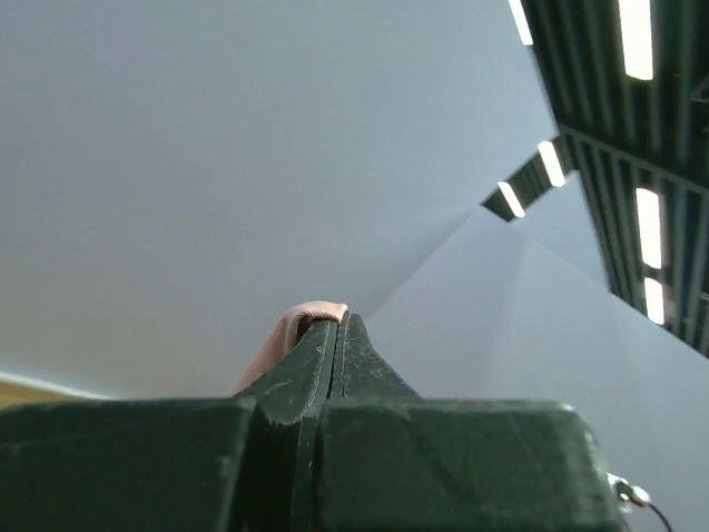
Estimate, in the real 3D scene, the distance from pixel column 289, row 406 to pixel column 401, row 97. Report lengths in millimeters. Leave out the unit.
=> 849
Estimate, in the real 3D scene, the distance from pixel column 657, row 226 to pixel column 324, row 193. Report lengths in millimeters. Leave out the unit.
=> 2874
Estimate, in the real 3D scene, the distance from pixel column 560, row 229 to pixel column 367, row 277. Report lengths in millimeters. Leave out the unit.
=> 2533
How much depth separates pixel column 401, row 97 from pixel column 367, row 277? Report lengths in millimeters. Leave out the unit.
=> 269
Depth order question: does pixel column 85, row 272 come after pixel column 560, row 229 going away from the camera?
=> No.
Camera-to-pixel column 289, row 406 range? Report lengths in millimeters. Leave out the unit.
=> 71
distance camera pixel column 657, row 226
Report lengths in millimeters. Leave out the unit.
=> 2872
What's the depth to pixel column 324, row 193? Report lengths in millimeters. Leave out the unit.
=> 900
